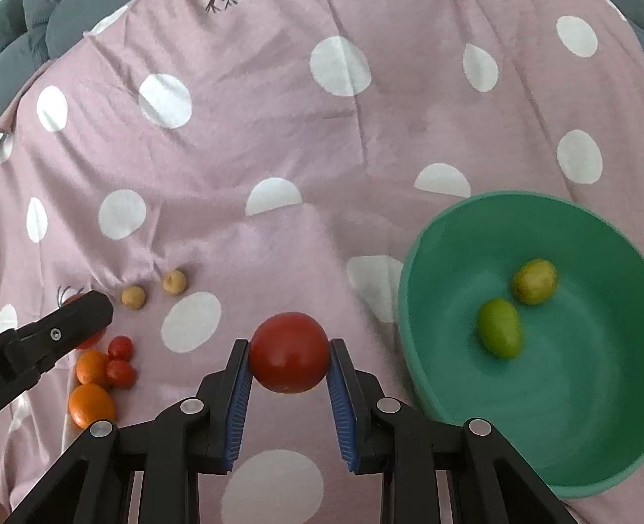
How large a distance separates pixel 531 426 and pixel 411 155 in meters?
0.316

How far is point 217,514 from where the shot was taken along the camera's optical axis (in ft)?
0.475

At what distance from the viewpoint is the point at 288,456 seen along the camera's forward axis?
174 mm

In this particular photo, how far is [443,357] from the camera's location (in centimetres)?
19.8

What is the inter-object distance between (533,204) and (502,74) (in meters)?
0.247

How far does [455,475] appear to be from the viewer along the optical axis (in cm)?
6.4

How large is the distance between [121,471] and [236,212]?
0.334 m

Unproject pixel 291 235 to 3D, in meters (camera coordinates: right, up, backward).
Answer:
(-0.030, 0.026, -0.305)

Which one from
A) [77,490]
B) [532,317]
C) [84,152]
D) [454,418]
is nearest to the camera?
[77,490]

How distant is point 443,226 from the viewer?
0.195 meters

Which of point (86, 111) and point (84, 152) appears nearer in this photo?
point (86, 111)

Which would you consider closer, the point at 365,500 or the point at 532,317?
the point at 365,500

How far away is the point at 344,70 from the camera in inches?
11.52

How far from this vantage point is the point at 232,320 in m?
0.271

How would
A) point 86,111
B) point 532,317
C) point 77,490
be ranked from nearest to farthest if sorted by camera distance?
1. point 77,490
2. point 532,317
3. point 86,111

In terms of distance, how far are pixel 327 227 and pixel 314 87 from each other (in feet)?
0.527

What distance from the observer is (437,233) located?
0.193 m

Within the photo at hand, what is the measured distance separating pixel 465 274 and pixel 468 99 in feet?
0.835

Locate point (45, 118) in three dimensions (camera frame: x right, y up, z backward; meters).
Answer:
(-0.381, 0.210, -0.266)

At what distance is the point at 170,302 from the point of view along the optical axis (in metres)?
0.304

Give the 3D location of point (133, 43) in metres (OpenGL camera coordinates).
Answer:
(-0.213, 0.263, -0.245)

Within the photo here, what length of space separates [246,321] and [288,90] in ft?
0.802

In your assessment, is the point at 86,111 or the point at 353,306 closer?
the point at 353,306
